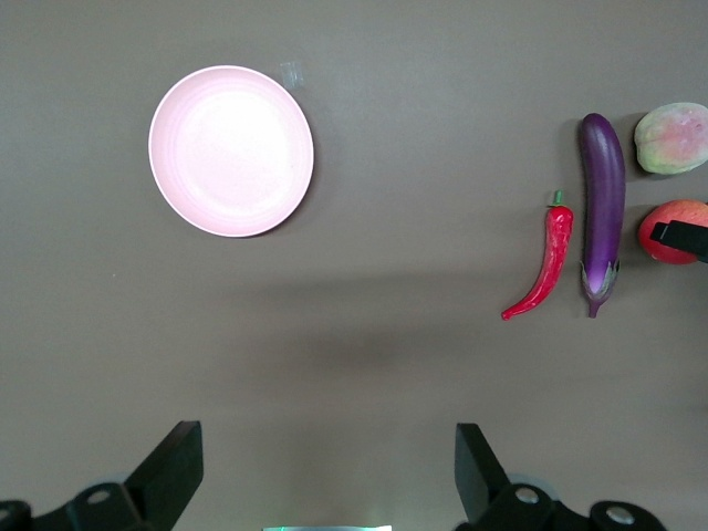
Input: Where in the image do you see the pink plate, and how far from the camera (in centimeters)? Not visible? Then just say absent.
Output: (x=230, y=149), 52.4 cm
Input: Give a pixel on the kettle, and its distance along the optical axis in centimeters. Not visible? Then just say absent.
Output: absent
